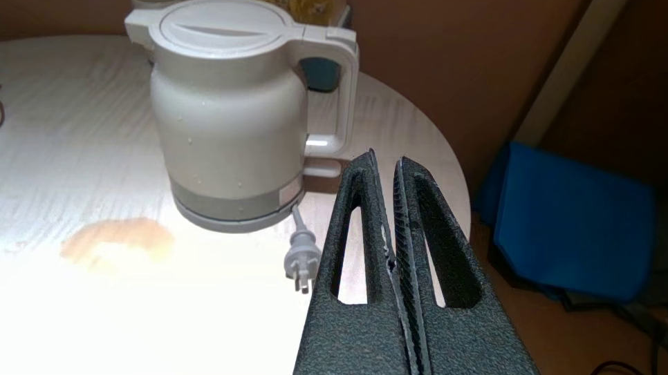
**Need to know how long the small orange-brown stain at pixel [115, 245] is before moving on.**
About 101 mm

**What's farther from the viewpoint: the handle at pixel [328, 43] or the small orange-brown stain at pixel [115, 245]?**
The small orange-brown stain

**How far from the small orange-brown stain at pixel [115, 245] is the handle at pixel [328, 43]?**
About 277 mm

